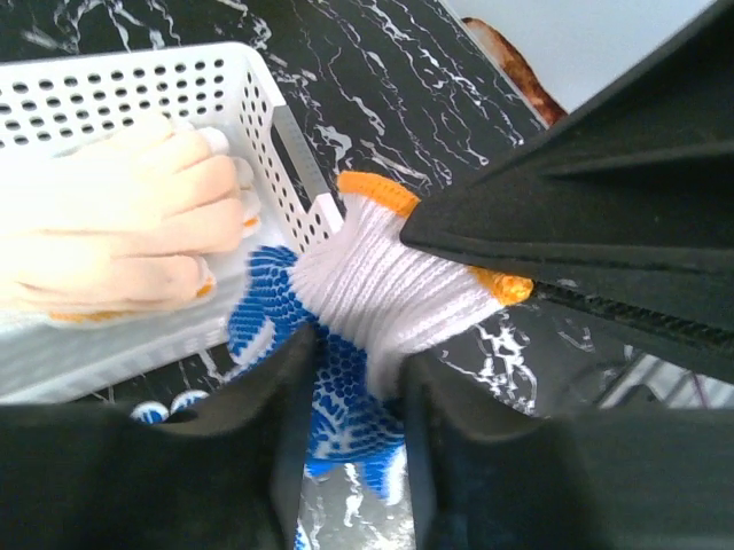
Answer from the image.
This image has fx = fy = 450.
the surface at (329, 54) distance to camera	0.483 m
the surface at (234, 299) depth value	0.349 m
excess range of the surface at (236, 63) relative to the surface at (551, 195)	0.255 m
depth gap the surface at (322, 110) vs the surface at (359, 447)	0.317 m
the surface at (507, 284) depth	0.103 m
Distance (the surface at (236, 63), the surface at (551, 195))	0.327 m
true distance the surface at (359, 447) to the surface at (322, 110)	0.388 m
